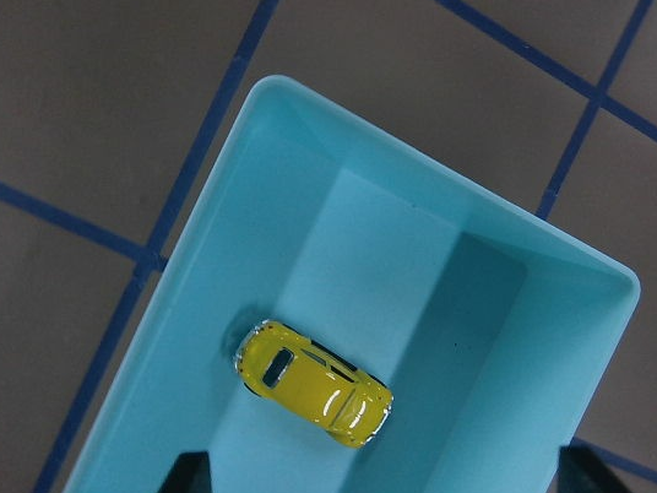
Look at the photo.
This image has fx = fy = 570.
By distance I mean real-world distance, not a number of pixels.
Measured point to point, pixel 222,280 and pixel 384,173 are 125 mm apart.
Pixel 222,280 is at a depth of 368 mm.
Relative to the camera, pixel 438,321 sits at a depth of 397 mm.
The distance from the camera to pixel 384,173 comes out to 361 mm.
